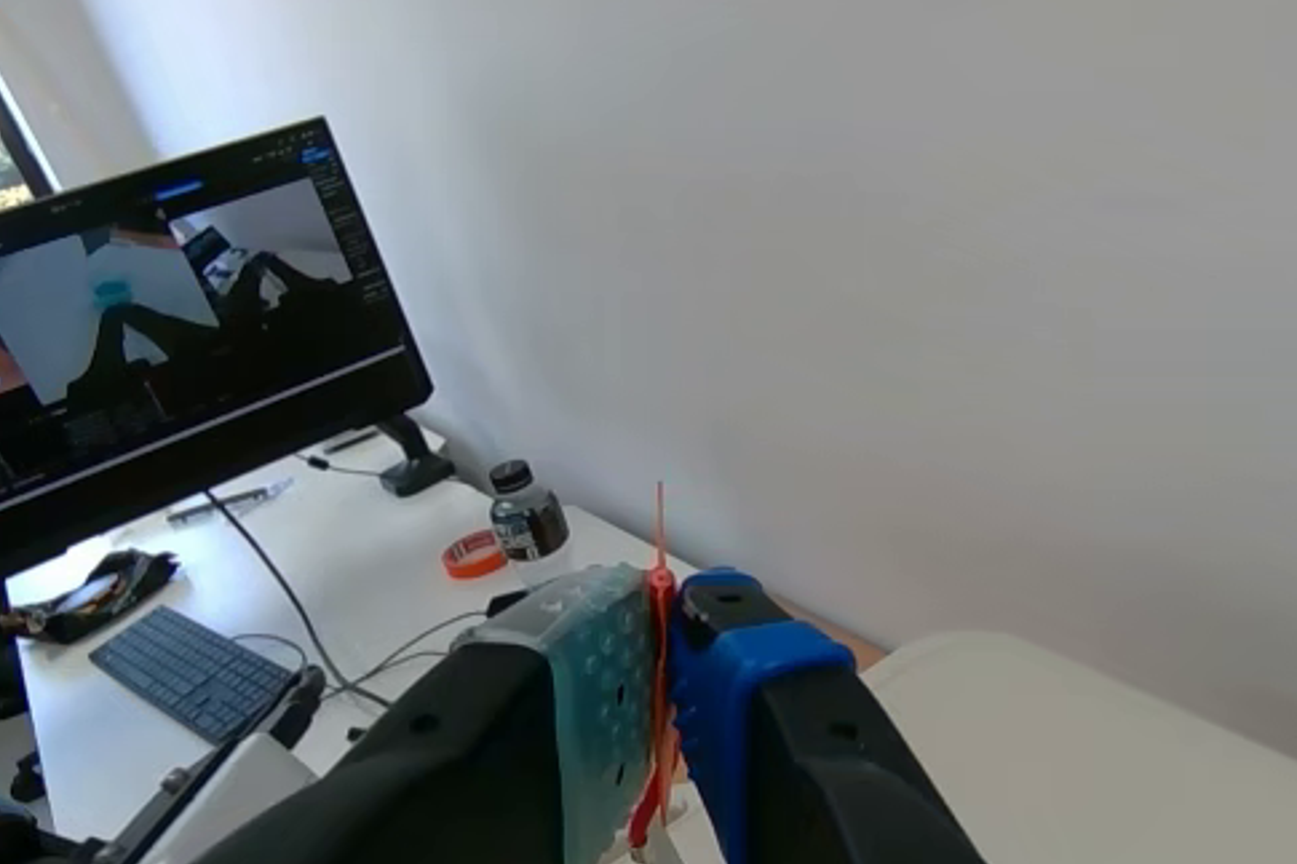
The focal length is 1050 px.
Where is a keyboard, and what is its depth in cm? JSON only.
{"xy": [207, 683], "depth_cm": 121.1}
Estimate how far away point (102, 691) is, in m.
1.266
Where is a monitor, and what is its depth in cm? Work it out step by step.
Pixel: (119, 343)
Opposite edges: (63, 192), (182, 496)
Apparent span = sqrt((182 - 63)^2 + (496 - 192)^2) = 326 px
Actual span: about 35.9 cm
Depth = focal length * actual span / apparent span = 1050 * 35.9 / 326 = 115.6 cm
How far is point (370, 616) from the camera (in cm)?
127.9
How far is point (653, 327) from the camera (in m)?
1.079
